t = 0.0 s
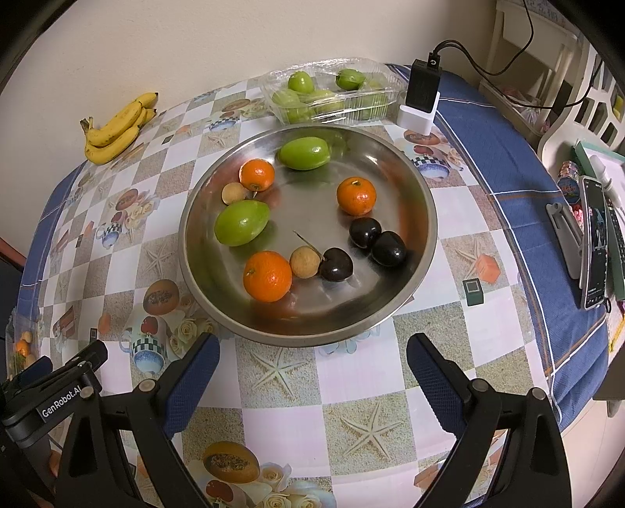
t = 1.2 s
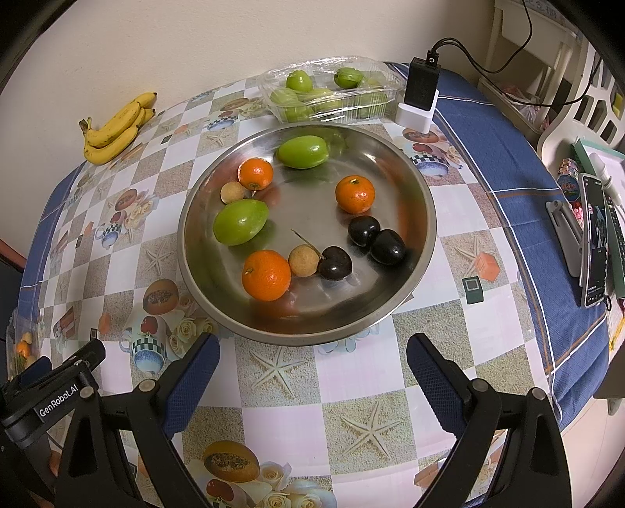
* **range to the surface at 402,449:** 141 millimetres.
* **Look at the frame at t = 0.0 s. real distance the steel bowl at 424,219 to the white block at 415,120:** 175 millimetres.
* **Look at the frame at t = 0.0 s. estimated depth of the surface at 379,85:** 260 millimetres.
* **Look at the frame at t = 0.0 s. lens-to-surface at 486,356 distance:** 160 millimetres.
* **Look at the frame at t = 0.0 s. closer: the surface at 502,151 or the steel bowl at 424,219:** The steel bowl at 424,219.
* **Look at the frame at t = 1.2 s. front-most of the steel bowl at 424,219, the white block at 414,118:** The steel bowl.
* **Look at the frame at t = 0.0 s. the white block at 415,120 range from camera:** 254 millimetres.
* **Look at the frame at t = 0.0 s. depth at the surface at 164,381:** 68 millimetres.
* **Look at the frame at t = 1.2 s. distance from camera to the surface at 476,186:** 223 millimetres.
